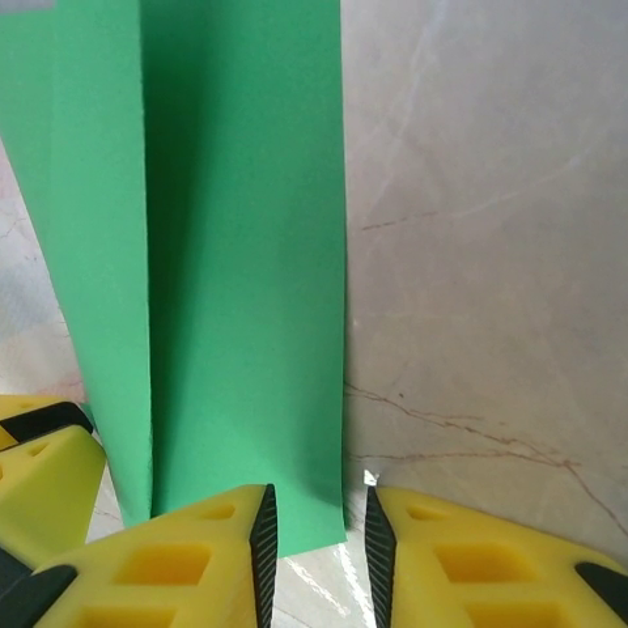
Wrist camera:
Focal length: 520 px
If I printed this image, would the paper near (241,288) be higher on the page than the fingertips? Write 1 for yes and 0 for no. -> 1.
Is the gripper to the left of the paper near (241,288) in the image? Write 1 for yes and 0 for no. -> 0
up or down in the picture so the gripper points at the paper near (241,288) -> I'd say up.
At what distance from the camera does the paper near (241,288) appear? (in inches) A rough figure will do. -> Somewhere near 3 inches.
